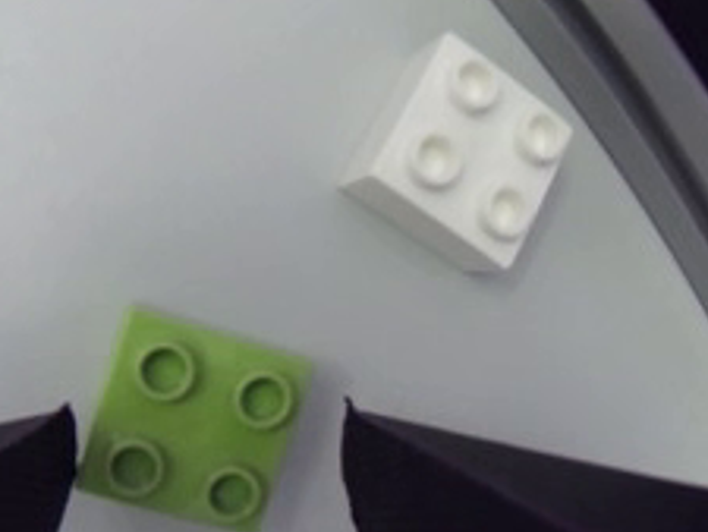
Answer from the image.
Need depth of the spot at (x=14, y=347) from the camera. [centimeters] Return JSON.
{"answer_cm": 12}
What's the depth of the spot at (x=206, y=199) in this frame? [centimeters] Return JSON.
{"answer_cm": 13}
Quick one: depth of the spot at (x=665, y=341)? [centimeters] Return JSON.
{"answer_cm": 16}
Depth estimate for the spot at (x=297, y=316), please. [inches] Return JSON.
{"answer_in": 5}
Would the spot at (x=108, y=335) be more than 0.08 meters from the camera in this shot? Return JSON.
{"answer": true}
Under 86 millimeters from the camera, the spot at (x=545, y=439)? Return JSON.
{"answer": false}
